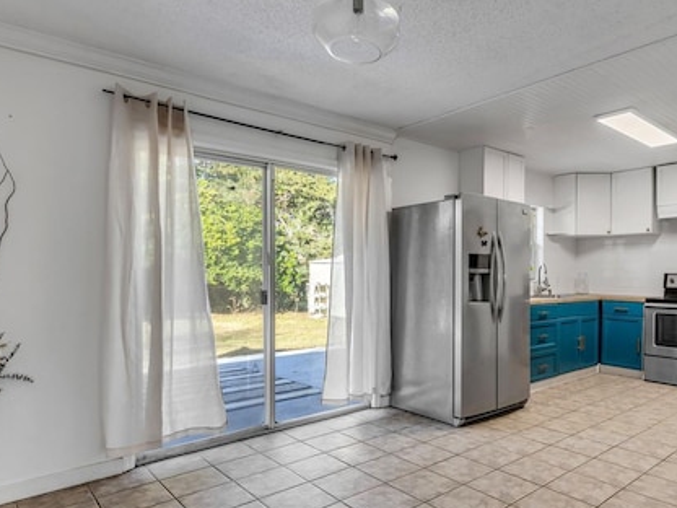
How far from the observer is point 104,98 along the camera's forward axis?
10.1ft

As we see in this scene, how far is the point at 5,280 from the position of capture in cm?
278

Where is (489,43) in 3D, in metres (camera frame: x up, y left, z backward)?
(1.14, -0.83, -2.59)

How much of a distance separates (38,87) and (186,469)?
2.31 m

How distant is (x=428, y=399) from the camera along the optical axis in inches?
150

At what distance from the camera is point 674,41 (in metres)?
2.40

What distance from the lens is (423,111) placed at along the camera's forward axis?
378cm

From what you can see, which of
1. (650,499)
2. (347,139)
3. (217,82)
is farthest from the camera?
(347,139)

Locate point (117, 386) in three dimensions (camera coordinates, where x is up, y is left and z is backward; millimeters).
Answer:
(-756, 1221, -2894)

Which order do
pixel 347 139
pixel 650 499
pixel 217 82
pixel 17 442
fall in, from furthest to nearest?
1. pixel 347 139
2. pixel 217 82
3. pixel 17 442
4. pixel 650 499

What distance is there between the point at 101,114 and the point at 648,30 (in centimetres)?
304

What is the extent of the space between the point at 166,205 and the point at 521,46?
7.38 feet

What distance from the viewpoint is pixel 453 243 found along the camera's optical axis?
145 inches

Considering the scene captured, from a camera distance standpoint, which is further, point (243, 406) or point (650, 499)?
point (243, 406)

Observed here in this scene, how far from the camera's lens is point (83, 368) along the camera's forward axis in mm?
2930

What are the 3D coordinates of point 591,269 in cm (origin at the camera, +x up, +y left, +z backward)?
(-20, -330, -589)

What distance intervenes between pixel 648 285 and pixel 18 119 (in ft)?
19.6

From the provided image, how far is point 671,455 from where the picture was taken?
2769 millimetres

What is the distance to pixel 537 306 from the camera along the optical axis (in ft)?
15.0

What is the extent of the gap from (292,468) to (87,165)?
213 cm

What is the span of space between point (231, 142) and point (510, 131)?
2327 millimetres

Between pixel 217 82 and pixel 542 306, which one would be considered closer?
pixel 217 82
